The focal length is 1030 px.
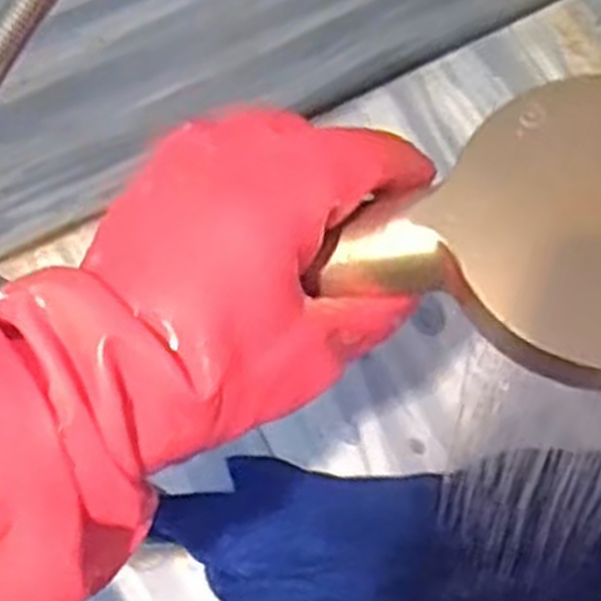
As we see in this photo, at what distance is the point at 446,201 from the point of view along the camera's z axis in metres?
0.334

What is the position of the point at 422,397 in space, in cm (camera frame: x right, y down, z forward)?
(7.6, 6.2, 64.8)

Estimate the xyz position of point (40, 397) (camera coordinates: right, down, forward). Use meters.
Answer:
(-0.071, 0.026, 0.277)

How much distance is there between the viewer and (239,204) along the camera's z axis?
1.001ft

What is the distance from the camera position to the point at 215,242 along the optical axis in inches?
11.85

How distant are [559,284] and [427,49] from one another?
0.489 m

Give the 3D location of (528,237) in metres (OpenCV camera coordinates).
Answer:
(0.069, -0.018, 0.324)

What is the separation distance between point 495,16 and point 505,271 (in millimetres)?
509

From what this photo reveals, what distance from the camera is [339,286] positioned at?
34.2 cm

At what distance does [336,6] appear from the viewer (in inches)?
26.41

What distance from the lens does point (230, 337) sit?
0.296 m

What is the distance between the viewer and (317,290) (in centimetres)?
34.5

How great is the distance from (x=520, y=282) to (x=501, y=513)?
31.0 centimetres

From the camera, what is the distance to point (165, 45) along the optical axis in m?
0.607

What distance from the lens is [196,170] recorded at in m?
0.320
